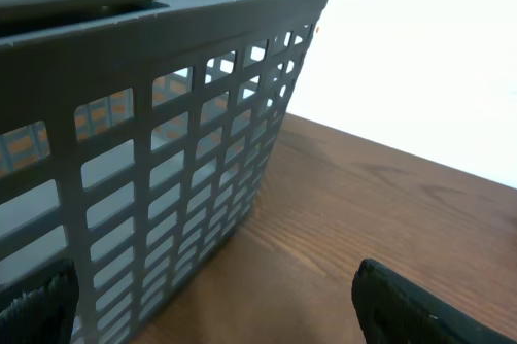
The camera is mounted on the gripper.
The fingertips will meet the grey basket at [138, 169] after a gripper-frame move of 33 mm to the left, 2 mm up and 62 mm forward.
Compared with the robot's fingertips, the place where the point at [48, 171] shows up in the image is higher.
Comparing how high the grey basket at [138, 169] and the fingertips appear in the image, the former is higher.
